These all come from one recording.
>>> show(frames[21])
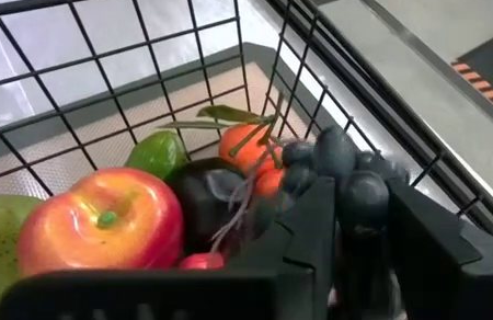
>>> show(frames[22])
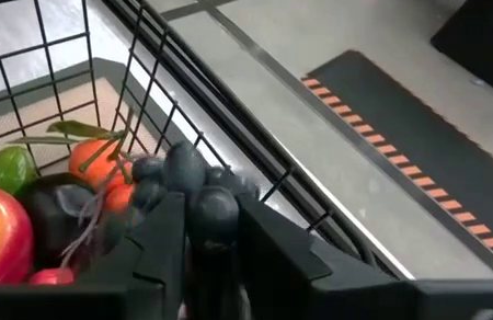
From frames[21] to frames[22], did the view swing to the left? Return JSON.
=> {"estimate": "no"}
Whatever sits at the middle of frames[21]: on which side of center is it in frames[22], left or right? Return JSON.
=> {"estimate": "left"}
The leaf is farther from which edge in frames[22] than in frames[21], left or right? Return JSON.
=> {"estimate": "right"}
